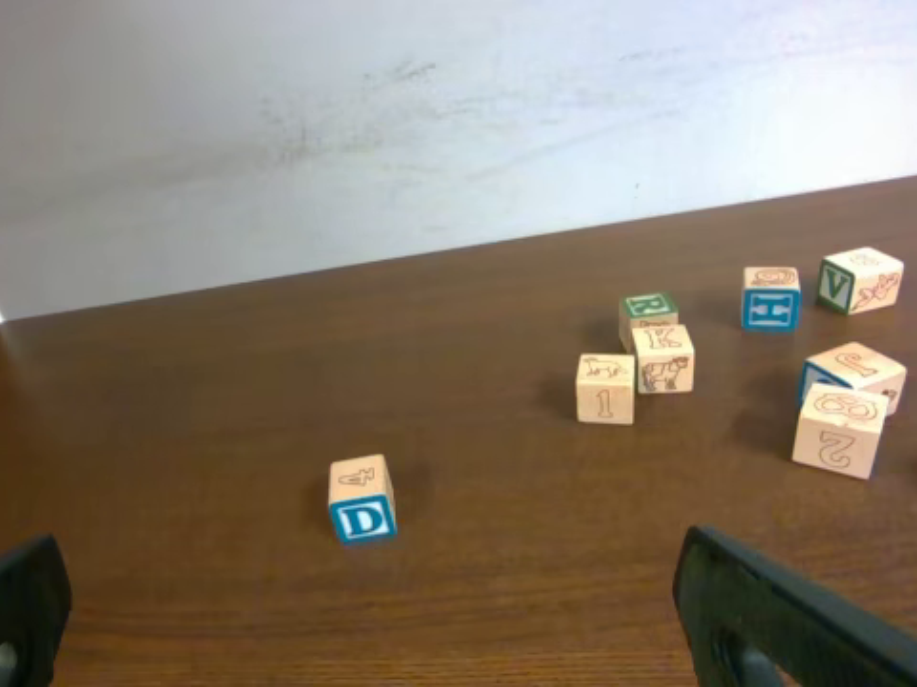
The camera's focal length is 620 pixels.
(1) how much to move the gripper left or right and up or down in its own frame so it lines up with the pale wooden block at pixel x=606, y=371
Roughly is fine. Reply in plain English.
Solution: In the gripper's frame, pointing the fingers straight at the pale wooden block at pixel x=606, y=371 calls for a shift of 5 inches to the right and 4 inches down.
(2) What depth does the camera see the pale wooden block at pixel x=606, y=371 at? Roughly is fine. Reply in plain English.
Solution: The depth of the pale wooden block at pixel x=606, y=371 is 14 inches.
